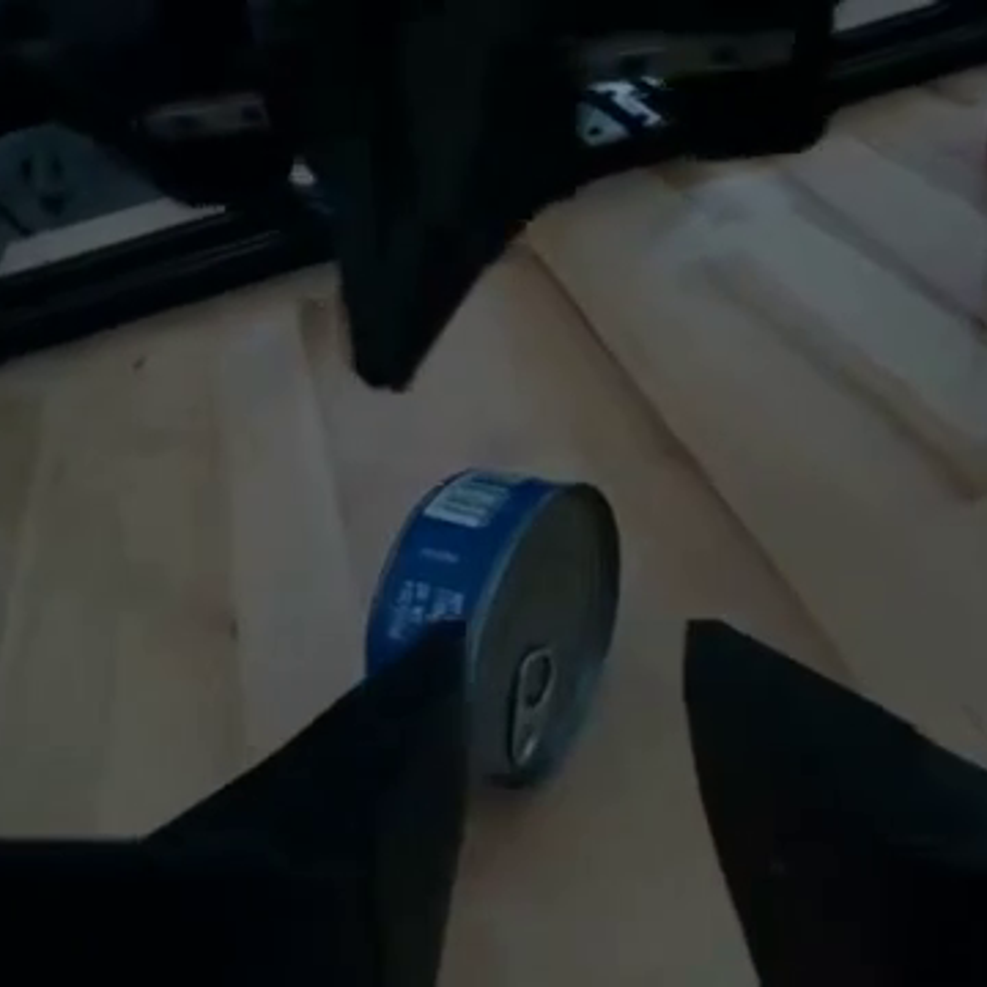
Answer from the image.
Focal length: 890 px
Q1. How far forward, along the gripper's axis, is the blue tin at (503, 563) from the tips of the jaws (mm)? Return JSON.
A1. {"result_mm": 89}

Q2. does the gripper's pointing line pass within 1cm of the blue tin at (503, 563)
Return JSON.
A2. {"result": false}

